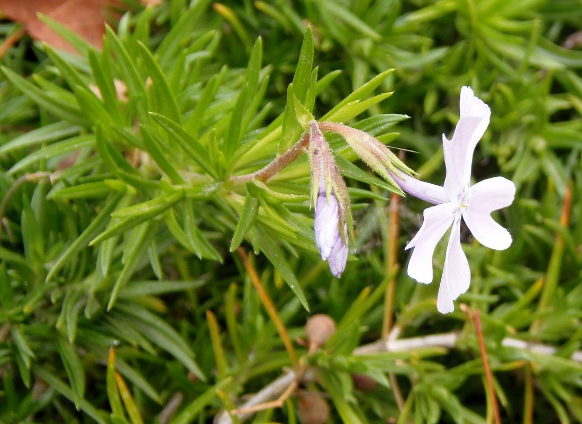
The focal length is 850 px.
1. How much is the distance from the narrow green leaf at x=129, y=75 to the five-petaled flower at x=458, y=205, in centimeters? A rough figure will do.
They're about 4cm apart.
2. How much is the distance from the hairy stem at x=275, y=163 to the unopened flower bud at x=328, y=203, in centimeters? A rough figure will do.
They're about 1cm apart.
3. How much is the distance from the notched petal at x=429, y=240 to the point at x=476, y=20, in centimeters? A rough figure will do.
They're about 5cm apart.
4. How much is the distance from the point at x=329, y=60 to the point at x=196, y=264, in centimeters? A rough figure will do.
They're about 3cm apart.
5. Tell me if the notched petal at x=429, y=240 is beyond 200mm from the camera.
no
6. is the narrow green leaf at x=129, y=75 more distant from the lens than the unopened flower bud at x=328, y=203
yes
